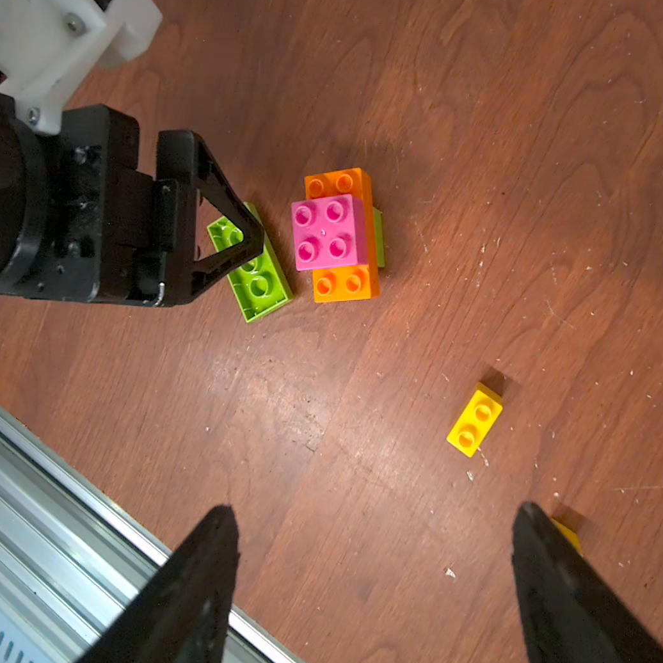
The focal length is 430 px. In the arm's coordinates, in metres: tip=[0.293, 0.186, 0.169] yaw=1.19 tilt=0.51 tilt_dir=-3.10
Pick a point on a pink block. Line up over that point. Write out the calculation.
Pink block: at (338, 237)
Where the gripper would land: (440, 380)
Error right in the picture ≈ -0.044 m
Error up in the picture ≈ 0.072 m
Picture right, in the arm's axes = (cos(yaw), sin(yaw)) = (cos(1.19), sin(1.19)) = (0.372, 0.928)
Picture up, in the arm's axes = (-sin(yaw), cos(yaw)) = (-0.928, 0.372)
Move = error right × picture right + error up × picture up = -0.044 × (0.372, 0.928) + 0.072 × (-0.928, 0.372) = (-0.083, -0.014) m
Goal = tip + move = (0.293, 0.186) + (-0.083, -0.014) = (0.210, 0.172) m
Distance to move = √((-0.083)² + (-0.014)²) = 0.084 m
Already lined up (within 0.02 m)? 0.084 ≥ 0.02, so no
